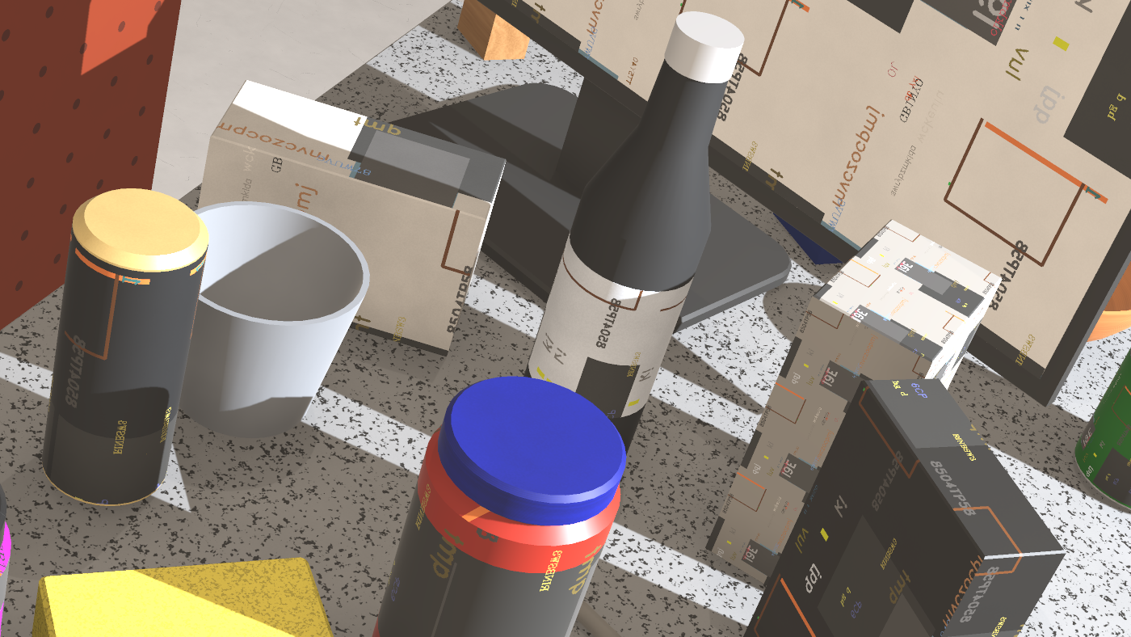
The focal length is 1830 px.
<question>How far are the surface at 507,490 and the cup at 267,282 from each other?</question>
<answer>0.272 m</answer>
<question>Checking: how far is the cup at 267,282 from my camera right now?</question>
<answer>0.870 m</answer>
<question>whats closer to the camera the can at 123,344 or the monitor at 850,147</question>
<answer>the can</answer>
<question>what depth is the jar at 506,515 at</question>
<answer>0.644 m</answer>
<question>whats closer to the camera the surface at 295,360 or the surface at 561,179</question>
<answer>the surface at 295,360</answer>
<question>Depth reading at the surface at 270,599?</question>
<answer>0.712 m</answer>
